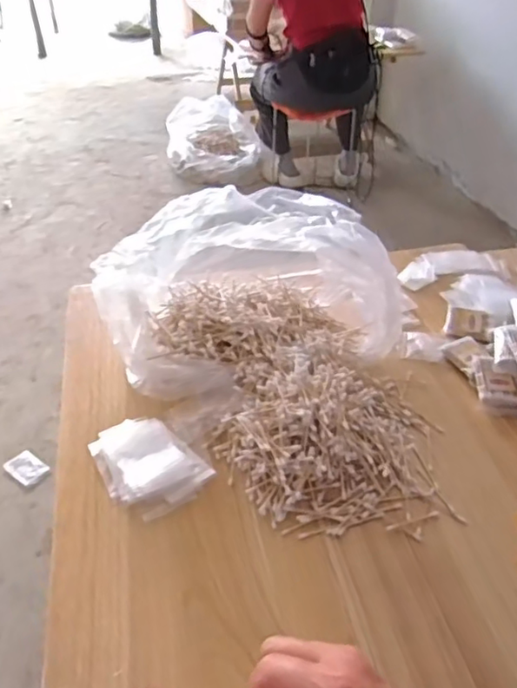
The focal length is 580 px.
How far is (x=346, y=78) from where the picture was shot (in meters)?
1.984

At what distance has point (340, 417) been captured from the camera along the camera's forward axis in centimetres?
72.0

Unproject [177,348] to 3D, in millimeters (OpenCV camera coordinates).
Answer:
(-116, 6, 825)

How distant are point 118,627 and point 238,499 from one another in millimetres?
187

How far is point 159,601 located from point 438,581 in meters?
0.290

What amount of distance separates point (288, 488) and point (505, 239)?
6.050 feet

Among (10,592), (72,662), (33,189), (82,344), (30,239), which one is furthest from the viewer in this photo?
(33,189)

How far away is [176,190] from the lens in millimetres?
2507

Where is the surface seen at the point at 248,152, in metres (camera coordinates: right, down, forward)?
(-0.046, -0.839, 2.518)

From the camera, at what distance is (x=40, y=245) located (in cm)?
212.4

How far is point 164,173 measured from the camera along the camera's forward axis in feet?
8.430

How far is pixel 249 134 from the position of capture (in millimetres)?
2658

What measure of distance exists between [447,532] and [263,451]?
226 mm

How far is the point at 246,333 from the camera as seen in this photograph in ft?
2.775

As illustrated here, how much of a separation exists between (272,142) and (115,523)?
200.8 cm

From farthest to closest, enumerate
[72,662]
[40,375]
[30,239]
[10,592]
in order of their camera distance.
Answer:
[30,239]
[40,375]
[10,592]
[72,662]

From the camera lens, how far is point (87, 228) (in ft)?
7.305

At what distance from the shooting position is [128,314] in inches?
33.72

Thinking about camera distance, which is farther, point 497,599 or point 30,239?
point 30,239

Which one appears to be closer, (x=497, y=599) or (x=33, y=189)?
(x=497, y=599)

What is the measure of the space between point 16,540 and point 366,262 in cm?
90.8

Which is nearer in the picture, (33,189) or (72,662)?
(72,662)

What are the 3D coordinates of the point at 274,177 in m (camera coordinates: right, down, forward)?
(0.065, -0.696, 2.405)
